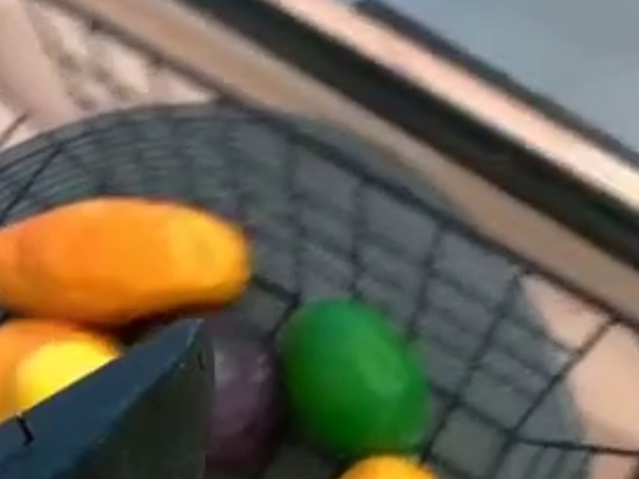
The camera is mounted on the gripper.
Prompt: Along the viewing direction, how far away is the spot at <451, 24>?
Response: 137.6 centimeters

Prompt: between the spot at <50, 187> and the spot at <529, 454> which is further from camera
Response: the spot at <50, 187>

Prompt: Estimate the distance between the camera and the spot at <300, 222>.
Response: 37.4 centimeters

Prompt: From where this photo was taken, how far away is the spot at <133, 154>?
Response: 39.4 centimeters

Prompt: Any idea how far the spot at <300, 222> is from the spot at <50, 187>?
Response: 12.9 centimeters

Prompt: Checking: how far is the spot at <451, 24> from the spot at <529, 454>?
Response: 116.4 centimeters

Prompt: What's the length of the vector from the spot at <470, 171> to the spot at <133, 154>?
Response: 17.0 centimeters

